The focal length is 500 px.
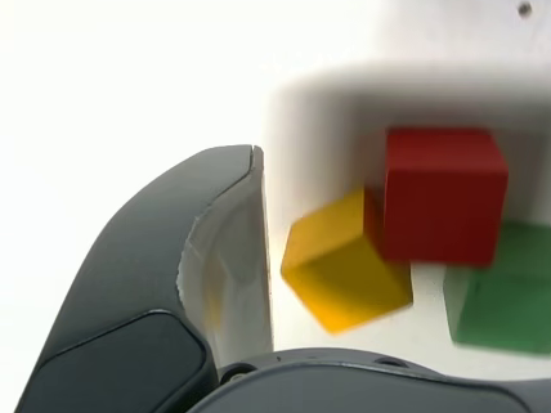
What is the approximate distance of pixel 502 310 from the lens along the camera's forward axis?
20.1 cm

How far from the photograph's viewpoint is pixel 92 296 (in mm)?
78

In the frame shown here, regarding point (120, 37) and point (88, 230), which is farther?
point (88, 230)

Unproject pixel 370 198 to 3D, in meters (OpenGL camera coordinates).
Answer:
(0.042, 0.004, -0.224)

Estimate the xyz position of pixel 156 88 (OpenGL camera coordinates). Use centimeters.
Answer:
(-5.3, 5.2, -21.9)

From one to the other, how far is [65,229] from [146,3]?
0.134 m

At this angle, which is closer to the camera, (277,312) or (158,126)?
(158,126)

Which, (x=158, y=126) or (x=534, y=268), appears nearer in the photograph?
(x=534, y=268)

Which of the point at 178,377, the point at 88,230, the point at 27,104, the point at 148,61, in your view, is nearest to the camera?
the point at 178,377

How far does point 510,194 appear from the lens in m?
0.217

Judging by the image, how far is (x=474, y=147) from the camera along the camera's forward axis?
0.621ft

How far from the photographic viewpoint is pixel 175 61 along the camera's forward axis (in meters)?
0.211

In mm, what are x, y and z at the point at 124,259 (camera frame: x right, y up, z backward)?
(-25, -9, -83)

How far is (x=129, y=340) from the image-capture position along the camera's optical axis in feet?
0.230

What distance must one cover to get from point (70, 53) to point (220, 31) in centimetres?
7.1

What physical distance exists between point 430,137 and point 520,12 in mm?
54

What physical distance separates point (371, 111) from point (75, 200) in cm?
15.7

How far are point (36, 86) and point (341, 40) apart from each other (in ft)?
0.464

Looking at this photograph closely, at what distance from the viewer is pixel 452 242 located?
7.49 inches

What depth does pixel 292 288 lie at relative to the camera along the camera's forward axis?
215mm

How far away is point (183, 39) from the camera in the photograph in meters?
0.206

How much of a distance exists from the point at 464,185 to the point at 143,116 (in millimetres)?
140

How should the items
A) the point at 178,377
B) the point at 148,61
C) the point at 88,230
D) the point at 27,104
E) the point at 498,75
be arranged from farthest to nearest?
the point at 88,230 > the point at 27,104 > the point at 148,61 > the point at 498,75 > the point at 178,377
